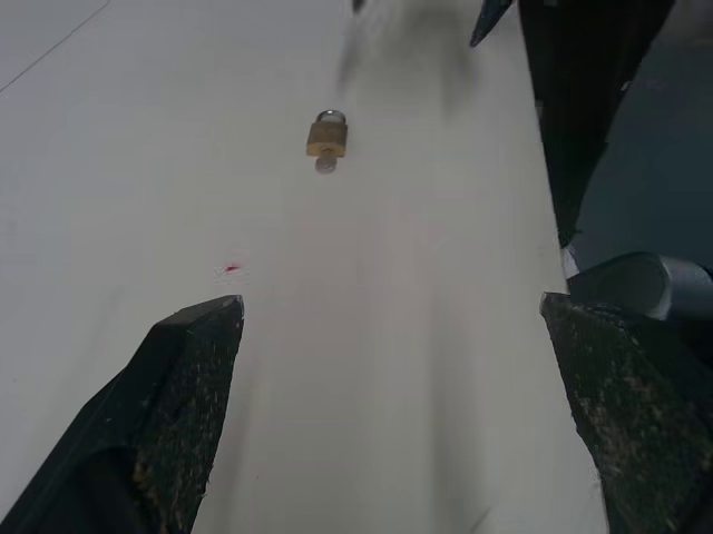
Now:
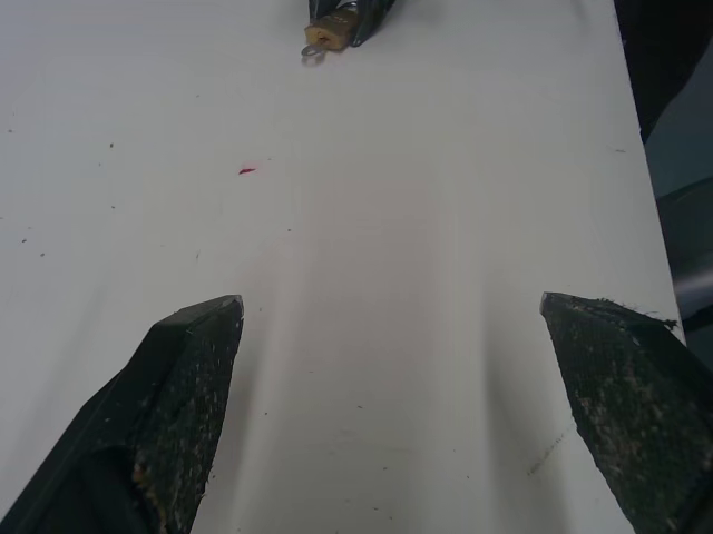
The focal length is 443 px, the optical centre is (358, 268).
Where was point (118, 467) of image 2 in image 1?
on the gripper
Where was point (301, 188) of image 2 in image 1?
[280, 268]
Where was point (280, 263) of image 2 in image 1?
[263, 339]
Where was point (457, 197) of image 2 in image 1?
[417, 276]
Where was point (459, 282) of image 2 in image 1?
[420, 353]
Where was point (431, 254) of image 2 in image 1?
[396, 328]
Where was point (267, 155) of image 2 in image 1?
[250, 236]
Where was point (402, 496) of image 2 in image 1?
out of view
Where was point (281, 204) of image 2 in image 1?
[263, 283]
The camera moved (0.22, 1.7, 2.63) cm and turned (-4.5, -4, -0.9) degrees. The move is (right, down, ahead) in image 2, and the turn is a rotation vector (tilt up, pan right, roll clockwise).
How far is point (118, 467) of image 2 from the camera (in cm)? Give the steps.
Match in image 1: it moves with the camera, so can't triangulate
Depth ≈ 5.7 cm
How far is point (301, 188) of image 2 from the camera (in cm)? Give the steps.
Match in image 1: (280, 268)
Lens distortion: small
Without the rotation = (280, 268) rotated by (4.5, 4, 0.9) degrees = (312, 232)
Shift in y = 232 − 188 = 44 px
Pixels from centre = 232 − 268 = -36 px
Depth = (focal length × move down − pixels from centre × move ahead) / shift = (443 × 1.7 − (-36) × 2.63) / 44 = (753.1 − (-94.68)) / 44 = 847.78 / 44 = 19.3 cm
